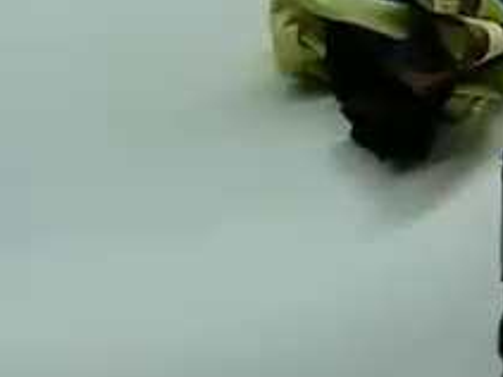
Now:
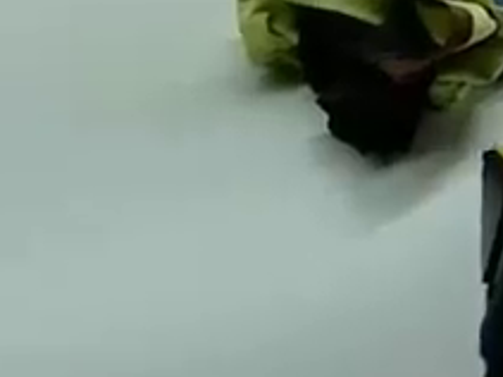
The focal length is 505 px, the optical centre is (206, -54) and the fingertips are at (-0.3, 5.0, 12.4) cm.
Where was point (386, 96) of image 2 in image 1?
[406, 108]
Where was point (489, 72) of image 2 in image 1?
out of view
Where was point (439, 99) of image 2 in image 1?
[455, 111]
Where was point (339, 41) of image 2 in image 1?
[364, 54]
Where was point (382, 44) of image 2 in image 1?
[403, 57]
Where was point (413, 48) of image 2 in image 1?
[432, 63]
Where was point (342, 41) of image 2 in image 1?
[366, 54]
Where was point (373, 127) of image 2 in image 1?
[392, 137]
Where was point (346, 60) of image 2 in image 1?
[370, 72]
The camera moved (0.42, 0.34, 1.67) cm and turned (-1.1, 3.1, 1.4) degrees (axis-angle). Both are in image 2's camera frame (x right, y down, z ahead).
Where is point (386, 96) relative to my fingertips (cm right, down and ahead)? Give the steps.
In image 1: (406, 108)
Lens distortion: too large to triangulate
Depth by eye ≈ 25.6 cm
Right of the camera ≈ 9.9 cm
Down from the camera ≈ 8.3 cm
Offset = (right, down, depth) - fingertips = (9.9, 8.3, 25.6) - (-0.3, 5.0, 12.4) = (10.2, 3.3, 13.2) cm
Is that point where the fingertips would close? no
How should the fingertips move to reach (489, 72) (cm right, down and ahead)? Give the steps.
In image 1: out of view, so can't triangulate
Depth by eye ≈ 27.3 cm
Right of the camera ≈ 17.8 cm
Down from the camera ≈ 7.9 cm
Offset = (right, down, depth) - fingertips = (17.8, 7.9, 27.3) - (-0.3, 5.0, 12.4) = (18.1, 2.9, 14.9) cm
Is that point where the fingertips would close? no
